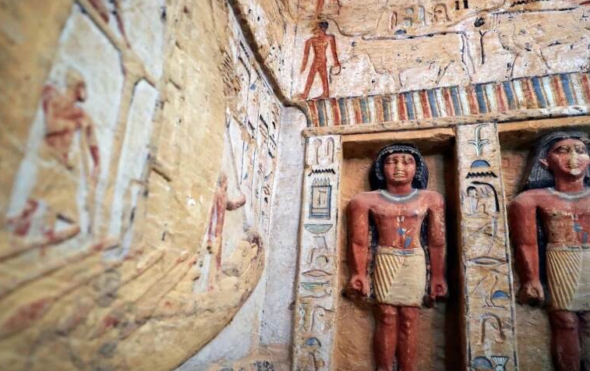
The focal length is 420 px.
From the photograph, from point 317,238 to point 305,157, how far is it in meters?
0.75

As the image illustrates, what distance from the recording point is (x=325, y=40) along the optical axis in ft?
13.8

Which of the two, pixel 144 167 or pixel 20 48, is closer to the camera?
pixel 20 48

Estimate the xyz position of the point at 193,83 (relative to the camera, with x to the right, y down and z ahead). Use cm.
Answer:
(-55, -55, 232)

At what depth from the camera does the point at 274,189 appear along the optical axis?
11.9ft

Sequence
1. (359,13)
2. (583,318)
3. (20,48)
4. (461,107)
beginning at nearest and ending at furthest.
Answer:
1. (20,48)
2. (583,318)
3. (461,107)
4. (359,13)

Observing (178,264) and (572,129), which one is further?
(572,129)

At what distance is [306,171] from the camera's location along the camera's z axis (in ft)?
11.9

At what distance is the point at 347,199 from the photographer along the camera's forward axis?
3721 mm

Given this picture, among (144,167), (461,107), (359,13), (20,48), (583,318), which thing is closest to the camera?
(20,48)

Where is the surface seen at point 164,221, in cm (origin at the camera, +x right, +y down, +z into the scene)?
(-62, 17, 196)

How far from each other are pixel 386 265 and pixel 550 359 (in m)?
1.24

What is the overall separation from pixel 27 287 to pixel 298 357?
2189 mm

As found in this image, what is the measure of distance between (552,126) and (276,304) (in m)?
2.52

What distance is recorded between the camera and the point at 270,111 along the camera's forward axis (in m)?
3.63

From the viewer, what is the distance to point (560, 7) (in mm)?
3753

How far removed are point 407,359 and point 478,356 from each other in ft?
1.59

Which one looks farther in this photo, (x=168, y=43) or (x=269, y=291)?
(x=269, y=291)

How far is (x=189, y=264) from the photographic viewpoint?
215cm

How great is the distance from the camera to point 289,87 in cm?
407

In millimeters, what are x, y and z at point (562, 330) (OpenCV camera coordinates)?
(1821, 995, 2906)

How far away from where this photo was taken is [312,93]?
13.1 ft

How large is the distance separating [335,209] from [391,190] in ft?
1.62
